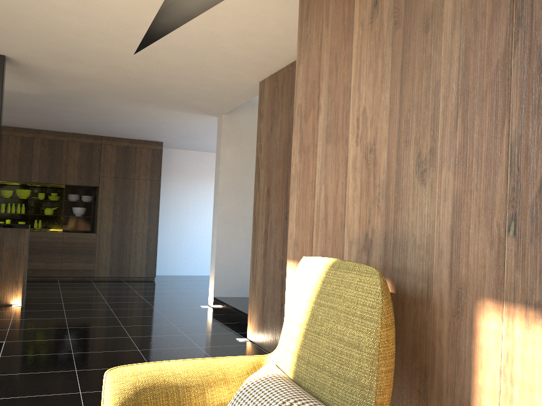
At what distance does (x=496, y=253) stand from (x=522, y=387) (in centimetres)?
36

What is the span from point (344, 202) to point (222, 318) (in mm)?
4746

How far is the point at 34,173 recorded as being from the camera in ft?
32.2

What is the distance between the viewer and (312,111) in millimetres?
2704

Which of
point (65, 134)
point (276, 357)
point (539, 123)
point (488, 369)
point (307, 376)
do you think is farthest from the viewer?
point (65, 134)

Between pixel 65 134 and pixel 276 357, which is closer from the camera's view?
pixel 276 357

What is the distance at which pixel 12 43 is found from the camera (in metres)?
4.88

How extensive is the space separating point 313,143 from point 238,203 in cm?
505

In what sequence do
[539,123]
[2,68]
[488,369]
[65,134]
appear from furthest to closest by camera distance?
[65,134], [2,68], [488,369], [539,123]

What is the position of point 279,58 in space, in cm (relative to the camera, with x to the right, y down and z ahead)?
(8, -130, 491)

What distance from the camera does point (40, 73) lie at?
231 inches

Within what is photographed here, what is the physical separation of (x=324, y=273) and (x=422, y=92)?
28.6 inches

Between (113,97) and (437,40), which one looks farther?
(113,97)

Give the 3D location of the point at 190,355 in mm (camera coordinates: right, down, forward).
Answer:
(-718, 1362, 4880)

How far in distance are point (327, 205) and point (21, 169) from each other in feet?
28.3

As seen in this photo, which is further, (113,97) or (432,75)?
(113,97)

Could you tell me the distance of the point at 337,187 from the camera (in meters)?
2.43

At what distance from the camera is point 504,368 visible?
150cm

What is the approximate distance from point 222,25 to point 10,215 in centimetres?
750

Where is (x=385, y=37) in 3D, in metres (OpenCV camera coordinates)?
(0.45, -0.65, 2.14)

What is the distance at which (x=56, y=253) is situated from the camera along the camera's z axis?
32.6 feet

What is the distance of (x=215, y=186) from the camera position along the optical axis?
776cm

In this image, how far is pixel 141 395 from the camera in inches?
75.7
